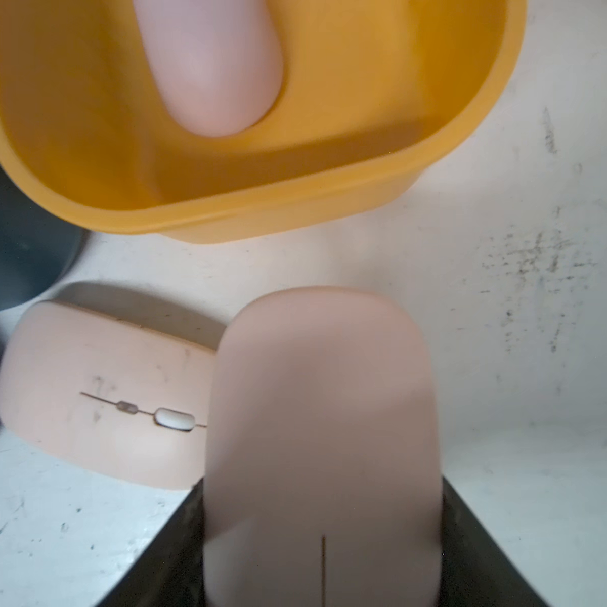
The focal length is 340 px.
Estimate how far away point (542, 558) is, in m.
0.143
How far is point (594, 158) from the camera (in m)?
0.156
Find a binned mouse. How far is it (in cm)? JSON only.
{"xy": [208, 64], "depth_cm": 13.8}
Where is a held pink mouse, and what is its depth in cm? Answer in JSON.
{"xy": [321, 388], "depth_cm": 7.9}
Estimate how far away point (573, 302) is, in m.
0.151
